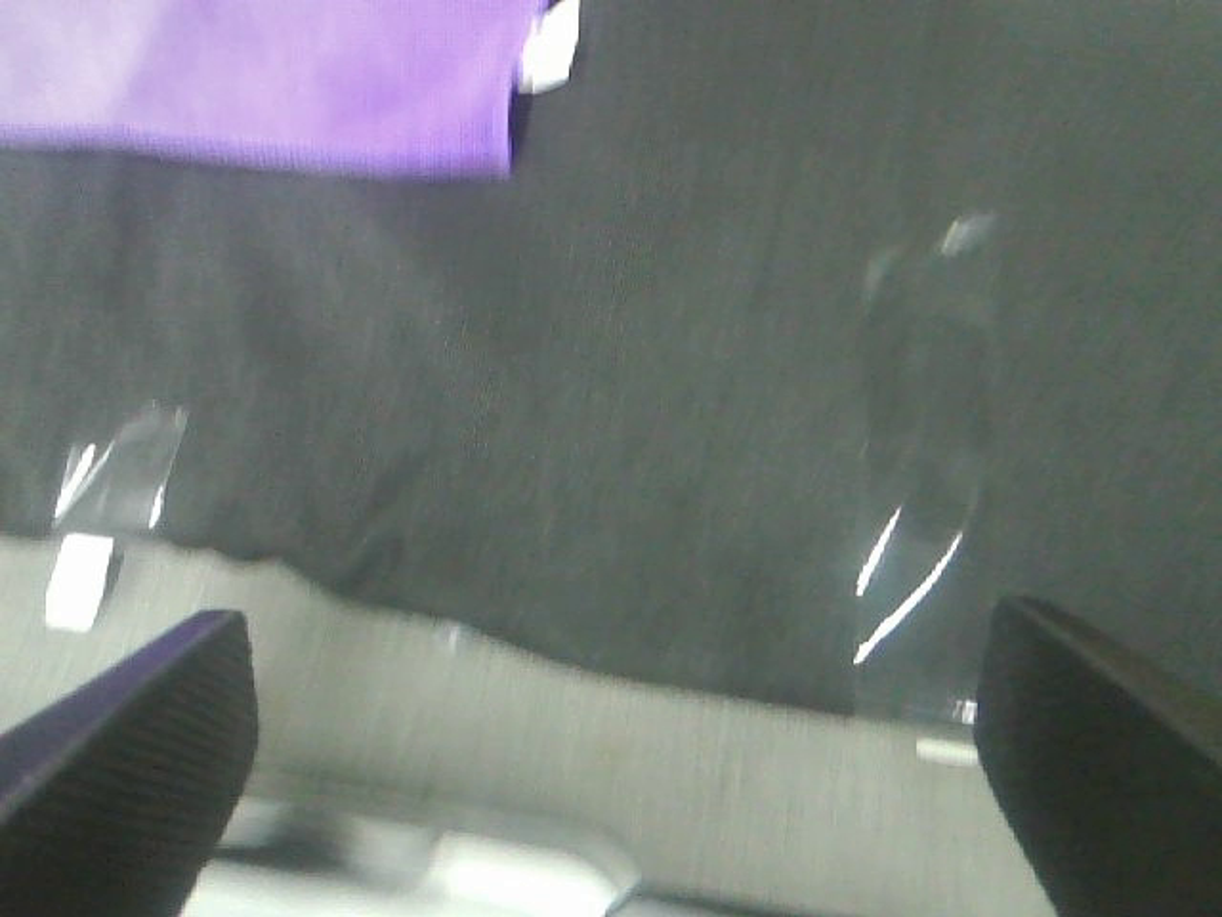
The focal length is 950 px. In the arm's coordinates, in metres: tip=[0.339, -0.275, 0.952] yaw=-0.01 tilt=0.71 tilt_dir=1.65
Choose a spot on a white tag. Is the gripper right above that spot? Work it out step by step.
White tag: at (548, 48)
Going straight down, the gripper lands at: (645, 729)
Offset right in the picture ≈ -0.037 m
Offset up in the picture ≈ 0.274 m
Picture right, in the arm's axes = (cos(yaw), sin(yaw)) = (cos(-0.01), sin(-0.01)) = (1.000, -0.010)
Picture up, in the arm's axes = (-sin(yaw), cos(yaw)) = (0.010, 1.000)
Move = offset right × picture right + offset up × picture up = -0.037 × (1.000, -0.010) + 0.274 × (0.010, 1.000) = (-0.034, 0.274) m
New position = tip + move = (0.339, -0.275) + (-0.034, 0.274) = (0.305, -0.001) m
Distance to move = √((-0.034)² + 0.274²) = 0.276 m
Lined up (within 0.02 m)? 0.276 ≥ 0.02, so no
